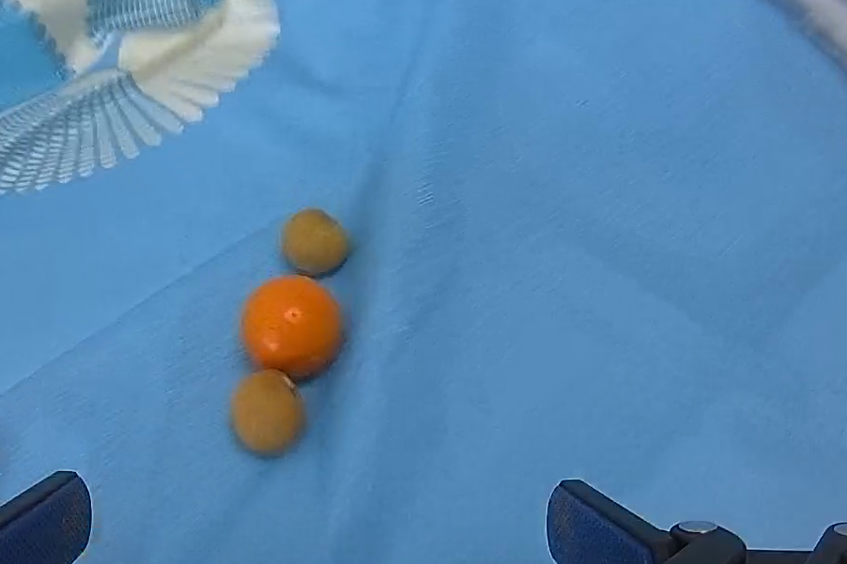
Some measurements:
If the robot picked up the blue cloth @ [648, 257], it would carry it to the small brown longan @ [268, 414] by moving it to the left in the frame.
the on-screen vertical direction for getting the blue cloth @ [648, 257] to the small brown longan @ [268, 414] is down
